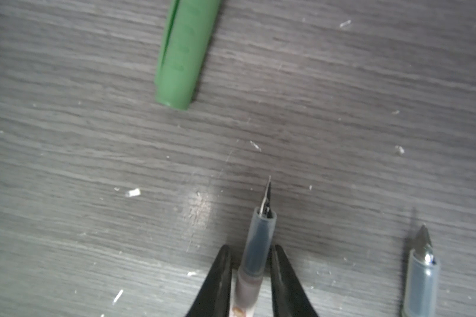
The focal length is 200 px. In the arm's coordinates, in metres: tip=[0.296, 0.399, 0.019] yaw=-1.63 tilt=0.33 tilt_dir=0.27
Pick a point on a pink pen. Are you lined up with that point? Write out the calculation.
Pink pen: pixel (258, 254)
Where the gripper would land: (249, 255)
Offset right in the image ≈ 0.004 m
Offset up in the image ≈ 0.004 m
Image right, in the arm's axes = (cos(yaw), sin(yaw)) = (cos(-1.63), sin(-1.63)) = (-0.059, -0.998)
Image up, in the arm's axes = (-sin(yaw), cos(yaw)) = (0.998, -0.059)
Move = offset right × image right + offset up × image up = 0.004 × (-0.059, -0.998) + 0.004 × (0.998, -0.059) = (0.004, -0.004) m
Goal = tip + move = (0.296, 0.399) + (0.004, -0.004) = (0.300, 0.395) m
Distance to move = √(0.004² + (-0.004)²) = 0.006 m
Lined up (within 0.02 m)? 0.006 < 0.02, so yes
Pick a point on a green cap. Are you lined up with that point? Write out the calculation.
Green cap: pixel (184, 38)
Where the gripper would land: (249, 255)
Offset right in the image ≈ -0.023 m
Offset up in the image ≈ 0.088 m
Image right, in the arm's axes = (cos(yaw), sin(yaw)) = (cos(-1.63), sin(-1.63)) = (-0.059, -0.998)
Image up, in the arm's axes = (-sin(yaw), cos(yaw)) = (0.998, -0.059)
Move = offset right × image right + offset up × image up = -0.023 × (-0.059, -0.998) + 0.088 × (0.998, -0.059) = (0.089, 0.018) m
Goal = tip + move = (0.296, 0.399) + (0.089, 0.018) = (0.385, 0.417) m
Distance to move = √(0.089² + 0.018²) = 0.091 m
Lined up (within 0.02 m)? 0.091 ≥ 0.02, so no
